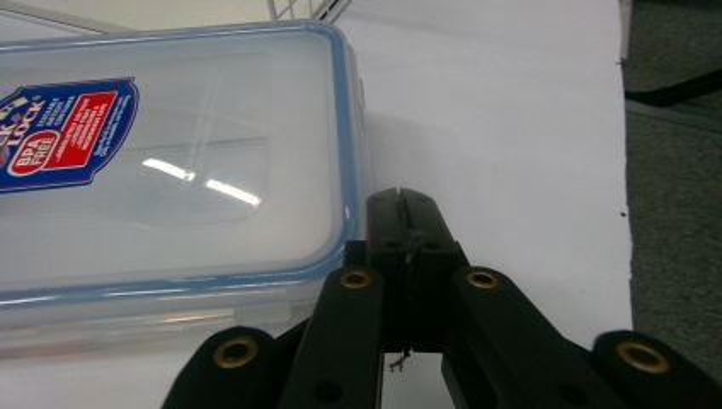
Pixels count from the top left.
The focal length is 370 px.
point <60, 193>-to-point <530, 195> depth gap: 0.05 m
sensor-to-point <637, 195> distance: 1.06 m
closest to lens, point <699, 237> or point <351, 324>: Point <351, 324>
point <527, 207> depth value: 0.19 m
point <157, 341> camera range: 0.15 m
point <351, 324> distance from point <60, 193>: 0.14 m
